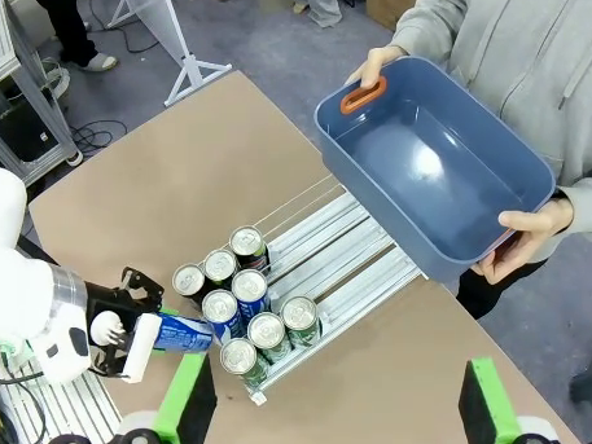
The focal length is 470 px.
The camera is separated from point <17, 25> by 2.03 m.
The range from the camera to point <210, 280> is 0.70 m.
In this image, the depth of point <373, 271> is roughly 0.80 m.
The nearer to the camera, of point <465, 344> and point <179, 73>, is point <465, 344>.
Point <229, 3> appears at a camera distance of 2.59 m.
